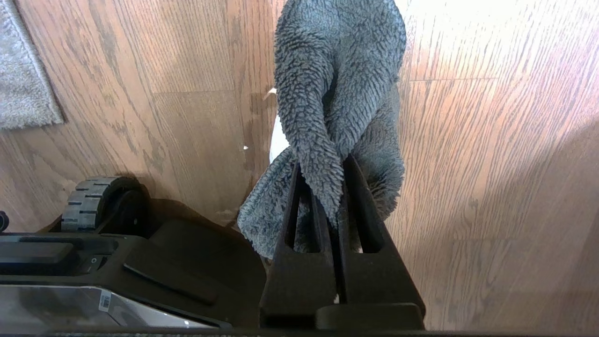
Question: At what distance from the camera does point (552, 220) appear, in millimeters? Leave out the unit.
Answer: 578

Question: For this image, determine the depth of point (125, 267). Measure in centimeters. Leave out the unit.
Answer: 36.1

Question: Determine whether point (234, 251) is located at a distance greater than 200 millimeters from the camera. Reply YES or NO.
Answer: YES

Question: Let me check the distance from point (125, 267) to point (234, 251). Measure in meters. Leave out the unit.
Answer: 0.218

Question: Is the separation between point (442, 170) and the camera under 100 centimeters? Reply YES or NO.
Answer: YES

